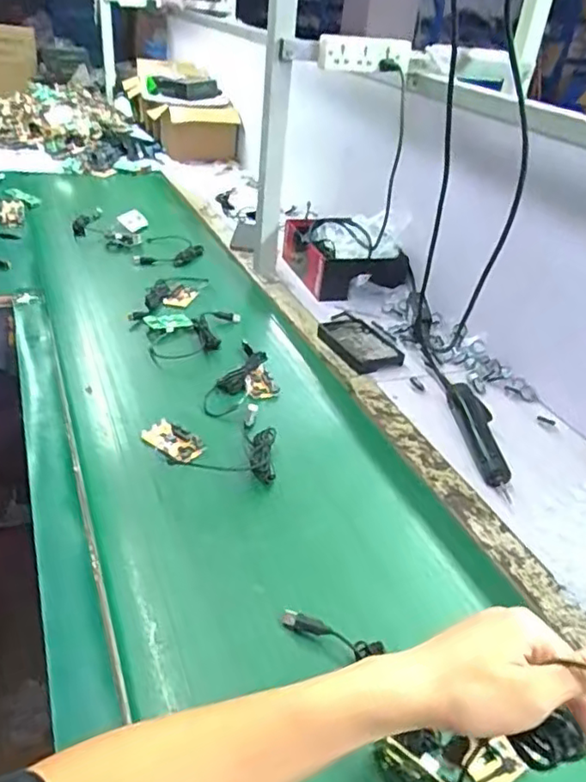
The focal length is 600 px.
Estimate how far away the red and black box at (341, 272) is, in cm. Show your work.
Opposite edges: (283, 238), (405, 282)
Physical size ≈ 27.6 cm
Size in the image = √((405 − 283)² + (282 − 238)²) = 130 px
Depth = focal length × physical size ÷ size in the image = 600 × 27.6 ÷ 130 = 127.4 cm
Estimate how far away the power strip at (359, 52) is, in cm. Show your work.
Opposite edges: (318, 51), (410, 58)
Physical size ≈ 16.8 cm
Size in the image = √((410 − 318)² + (58 − 51)²) = 92 px
Depth = focal length × physical size ÷ size in the image = 600 × 16.8 ÷ 92 = 109.6 cm
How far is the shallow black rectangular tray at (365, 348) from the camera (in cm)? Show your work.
Opposite edges: (318, 326), (402, 365)
Physical size ≈ 16.0 cm
Size in the image = √((402 − 318)² + (365 − 326)²) = 93 px
Depth = focal length × physical size ÷ size in the image = 600 × 16.0 ÷ 93 = 103.2 cm
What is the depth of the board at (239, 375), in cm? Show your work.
Opposite edges: (257, 351), (210, 417)
Physical size ≈ 12.2 cm
Size in the image = √((257 − 210)² + (417 − 351)²) = 81 px
Depth = focal length × physical size ÷ size in the image = 600 × 12.2 ÷ 81 = 90.4 cm
